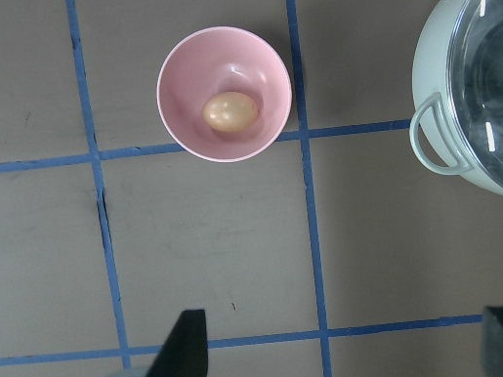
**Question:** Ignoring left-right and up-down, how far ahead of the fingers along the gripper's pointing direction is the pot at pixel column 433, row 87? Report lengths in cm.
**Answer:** 25.1 cm

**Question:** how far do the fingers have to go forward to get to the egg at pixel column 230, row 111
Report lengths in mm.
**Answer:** 321 mm

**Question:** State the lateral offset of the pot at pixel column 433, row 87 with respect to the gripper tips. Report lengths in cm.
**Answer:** Right 10.0 cm

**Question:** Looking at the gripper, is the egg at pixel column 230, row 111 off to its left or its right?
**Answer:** Left

